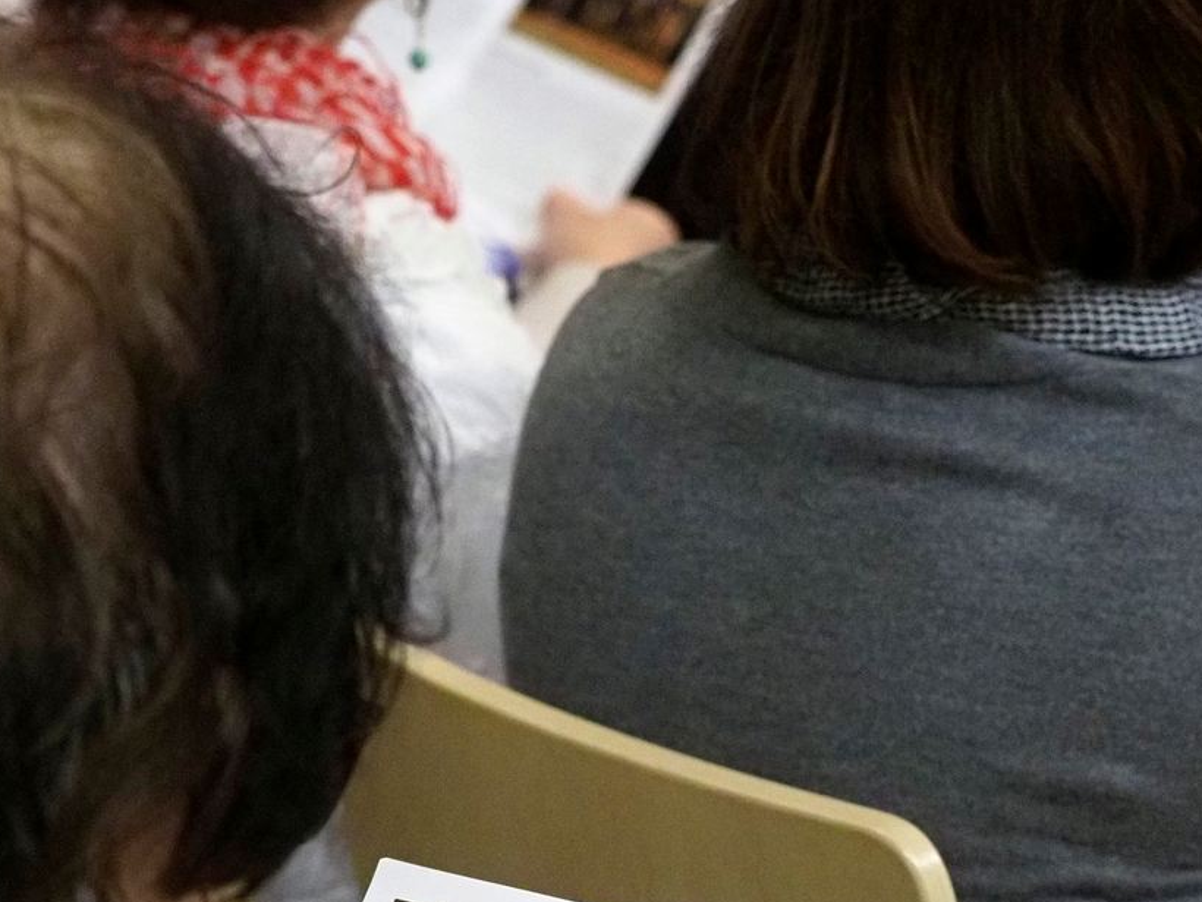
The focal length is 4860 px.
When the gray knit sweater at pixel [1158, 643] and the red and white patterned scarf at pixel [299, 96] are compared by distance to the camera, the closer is the gray knit sweater.
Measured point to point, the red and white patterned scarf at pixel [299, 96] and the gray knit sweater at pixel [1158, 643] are 63.8 cm apart.
